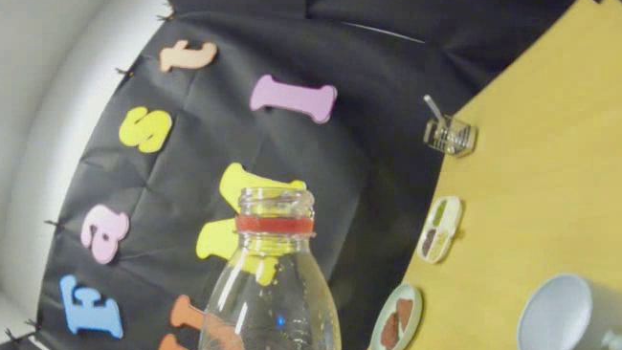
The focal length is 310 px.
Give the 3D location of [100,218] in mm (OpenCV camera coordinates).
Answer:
(-798, 156, 998)

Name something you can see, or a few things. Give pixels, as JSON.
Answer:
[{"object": "desk", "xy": [582, 168]}, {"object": "cup", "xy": [564, 320]}]

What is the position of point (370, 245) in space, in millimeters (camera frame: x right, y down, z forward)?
(172, 220, 852)

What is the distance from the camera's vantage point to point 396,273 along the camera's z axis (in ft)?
2.675

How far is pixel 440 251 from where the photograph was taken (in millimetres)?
583

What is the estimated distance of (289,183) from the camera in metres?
0.945

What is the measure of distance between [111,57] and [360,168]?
1.377m

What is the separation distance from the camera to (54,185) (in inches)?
43.29

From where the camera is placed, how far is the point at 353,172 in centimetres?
92.5

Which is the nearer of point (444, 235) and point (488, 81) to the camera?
point (444, 235)

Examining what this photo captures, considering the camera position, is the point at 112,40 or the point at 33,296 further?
the point at 112,40

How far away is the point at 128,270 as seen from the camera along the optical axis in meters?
0.919

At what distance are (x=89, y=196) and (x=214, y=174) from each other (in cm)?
57.5

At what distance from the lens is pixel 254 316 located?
0.298 feet

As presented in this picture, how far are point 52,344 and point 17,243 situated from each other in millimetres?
645

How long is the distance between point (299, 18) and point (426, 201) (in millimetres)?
949

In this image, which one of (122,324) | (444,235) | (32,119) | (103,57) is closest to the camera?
(444,235)

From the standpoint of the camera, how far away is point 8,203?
1052 mm
